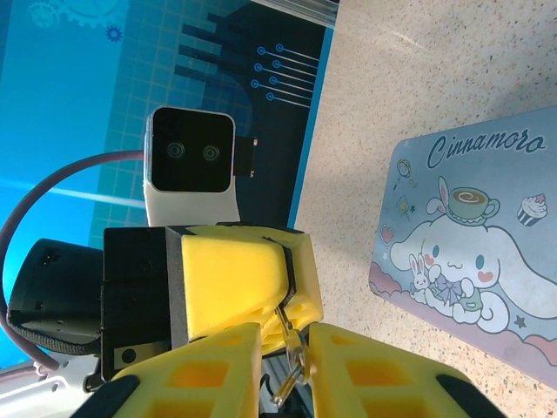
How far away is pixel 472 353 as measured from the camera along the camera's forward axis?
0.267 meters

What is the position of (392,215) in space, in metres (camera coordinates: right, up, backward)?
(0.091, -0.002, -0.275)

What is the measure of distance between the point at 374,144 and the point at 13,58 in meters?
0.666

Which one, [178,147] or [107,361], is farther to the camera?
[178,147]

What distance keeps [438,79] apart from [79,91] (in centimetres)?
64.0

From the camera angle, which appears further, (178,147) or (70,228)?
(70,228)

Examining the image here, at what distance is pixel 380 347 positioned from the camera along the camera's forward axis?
0.242 feet

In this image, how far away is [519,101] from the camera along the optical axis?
10.52 inches

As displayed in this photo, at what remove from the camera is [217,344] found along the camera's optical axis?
0.251 feet

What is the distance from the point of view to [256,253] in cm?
10.2

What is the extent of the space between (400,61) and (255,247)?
431 mm

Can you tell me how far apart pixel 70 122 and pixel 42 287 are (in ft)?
1.895

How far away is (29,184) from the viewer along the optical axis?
0.647 meters

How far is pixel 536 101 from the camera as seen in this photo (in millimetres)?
253

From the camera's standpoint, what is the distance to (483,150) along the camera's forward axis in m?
0.200

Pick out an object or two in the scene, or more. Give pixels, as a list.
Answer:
- padlock (293,355)

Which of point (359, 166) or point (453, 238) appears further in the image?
point (359, 166)

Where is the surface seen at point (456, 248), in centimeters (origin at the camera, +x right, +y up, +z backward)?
(10.8, -2.2, -20.6)
